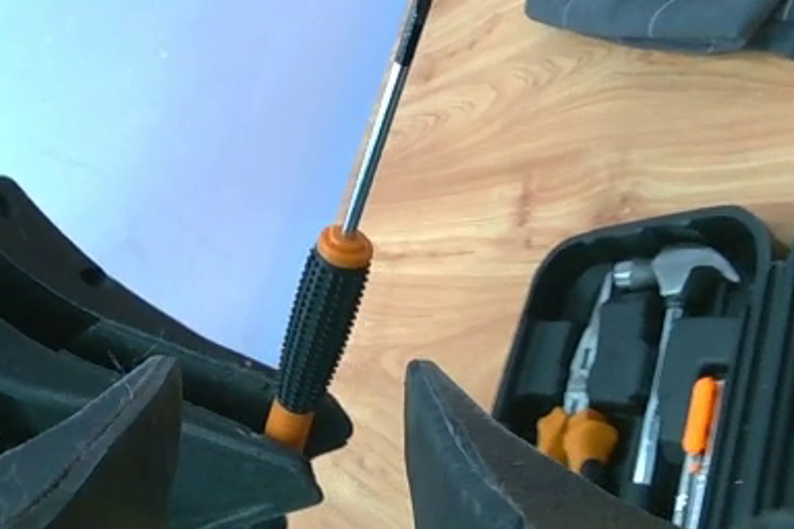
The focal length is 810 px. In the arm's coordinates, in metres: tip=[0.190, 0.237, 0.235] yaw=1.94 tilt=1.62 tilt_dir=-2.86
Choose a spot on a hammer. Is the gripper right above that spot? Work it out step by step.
Hammer: pixel (678, 279)
Going straight down, the gripper lands: right of the picture
Offset right in the picture ≈ -0.029 m
Offset up in the picture ≈ 0.156 m
Picture right, in the arm's axes = (cos(yaw), sin(yaw)) = (cos(1.94), sin(1.94)) = (-0.361, 0.933)
Picture up, in the arm's axes = (-sin(yaw), cos(yaw)) = (-0.933, -0.361)
Move = offset right × picture right + offset up × picture up = -0.029 × (-0.361, 0.933) + 0.156 × (-0.933, -0.361) = (-0.135, -0.083) m
Goal = tip + move = (0.190, 0.237) + (-0.135, -0.083) = (0.055, 0.154) m
Distance to move = √((-0.135)² + (-0.083)²) = 0.158 m
Lined up (within 0.02 m)? 0.158 ≥ 0.02, so no
